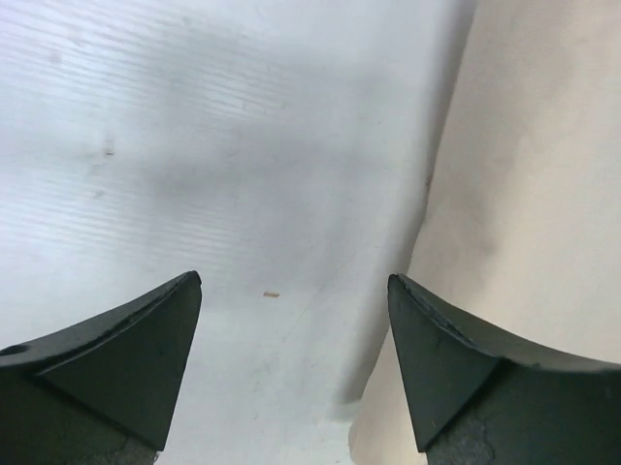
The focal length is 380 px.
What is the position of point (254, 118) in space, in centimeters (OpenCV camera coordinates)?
(-2.9, -6.3, 20.3)

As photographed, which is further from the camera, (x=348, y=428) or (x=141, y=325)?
(x=348, y=428)

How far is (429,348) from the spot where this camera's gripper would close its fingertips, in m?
0.063

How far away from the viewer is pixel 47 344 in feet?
0.256

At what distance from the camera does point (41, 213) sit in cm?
18.8

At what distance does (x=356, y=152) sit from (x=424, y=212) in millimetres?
67

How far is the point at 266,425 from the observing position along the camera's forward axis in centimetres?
28.4

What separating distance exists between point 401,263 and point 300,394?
122mm

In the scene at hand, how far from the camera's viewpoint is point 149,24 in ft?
0.572

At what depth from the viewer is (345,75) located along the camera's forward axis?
20.9 cm

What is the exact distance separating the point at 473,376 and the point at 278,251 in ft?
0.557

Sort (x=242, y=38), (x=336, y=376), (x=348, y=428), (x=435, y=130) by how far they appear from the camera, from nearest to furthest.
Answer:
(x=242, y=38) < (x=435, y=130) < (x=336, y=376) < (x=348, y=428)

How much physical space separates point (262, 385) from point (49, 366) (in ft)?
0.727

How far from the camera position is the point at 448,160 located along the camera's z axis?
0.222 metres

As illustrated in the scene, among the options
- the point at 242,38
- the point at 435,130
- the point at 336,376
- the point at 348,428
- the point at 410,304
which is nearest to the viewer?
the point at 410,304

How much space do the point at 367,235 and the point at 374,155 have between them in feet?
0.172

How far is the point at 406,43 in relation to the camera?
0.213m

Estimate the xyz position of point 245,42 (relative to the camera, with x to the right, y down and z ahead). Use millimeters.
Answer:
(-31, -97, 189)

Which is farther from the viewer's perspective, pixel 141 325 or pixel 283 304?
pixel 283 304

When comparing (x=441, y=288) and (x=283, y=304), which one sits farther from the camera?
(x=283, y=304)

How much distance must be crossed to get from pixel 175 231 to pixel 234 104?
0.076 m

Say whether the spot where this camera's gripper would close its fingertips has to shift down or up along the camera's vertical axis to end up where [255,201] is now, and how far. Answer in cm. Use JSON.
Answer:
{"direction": "up", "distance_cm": 3.8}

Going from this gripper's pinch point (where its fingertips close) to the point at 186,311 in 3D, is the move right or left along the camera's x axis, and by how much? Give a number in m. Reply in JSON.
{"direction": "left", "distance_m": 0.037}

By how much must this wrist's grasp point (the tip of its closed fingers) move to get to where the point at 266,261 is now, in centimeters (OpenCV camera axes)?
(-2.1, -0.2, 8.6)

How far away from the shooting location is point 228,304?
0.238 meters

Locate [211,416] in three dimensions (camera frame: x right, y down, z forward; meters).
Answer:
(-0.068, 0.126, 0.265)

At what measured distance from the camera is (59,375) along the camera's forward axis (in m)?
0.065
